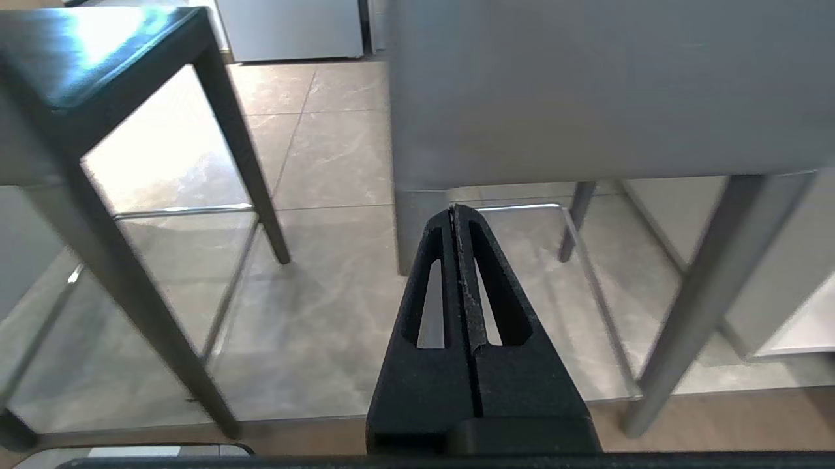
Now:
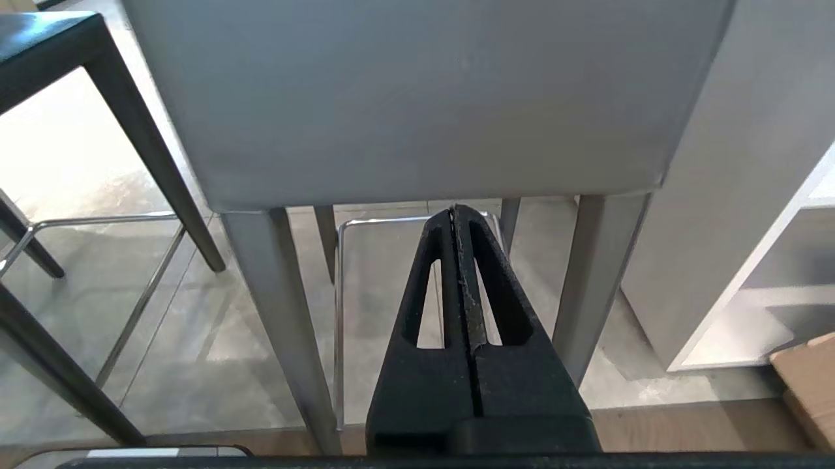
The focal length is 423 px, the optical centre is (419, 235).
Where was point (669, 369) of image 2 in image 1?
[757, 353]
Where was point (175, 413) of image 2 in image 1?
[263, 401]
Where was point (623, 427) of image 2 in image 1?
[707, 412]
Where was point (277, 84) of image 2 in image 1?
[505, 65]
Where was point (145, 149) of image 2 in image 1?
[234, 141]
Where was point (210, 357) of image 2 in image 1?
[290, 346]
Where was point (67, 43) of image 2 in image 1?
[185, 37]
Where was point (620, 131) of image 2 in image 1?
[809, 111]
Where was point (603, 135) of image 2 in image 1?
[790, 116]
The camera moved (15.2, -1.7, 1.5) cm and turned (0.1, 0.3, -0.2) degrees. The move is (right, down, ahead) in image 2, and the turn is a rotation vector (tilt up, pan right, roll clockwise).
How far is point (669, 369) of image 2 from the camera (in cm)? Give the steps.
Match in image 1: (757, 353)
Lens distortion: small
Without the rotation = (757, 353) rotated by (-0.1, -0.3, 0.2) degrees = (753, 354)
Parallax in x = 753 − 669 = 84 px
Pixels from centre = 753 − 419 = 334 px
Depth = (focal length × move right − pixels from centre × move ahead) / parallax = (423 × 15.2 − 334 × 1.5) / 84 = (6429.6 − 501) / 84 = 5928.6 / 84 = 70.6 cm
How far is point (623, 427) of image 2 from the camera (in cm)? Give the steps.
Match in image 1: (707, 412)
Lens distortion: small
Without the rotation = (707, 412) rotated by (-0.1, -0.3, 0.2) degrees = (703, 413)
Parallax in x = 703 − 623 = 80 px
Pixels from centre = 703 − 419 = 284 px
Depth = (focal length × move right − pixels from centre × move ahead) / parallax = (423 × 15.2 − 284 × 1.5) / 80 = (6429.6 − 426) / 80 = 6003.6 / 80 = 75.0 cm
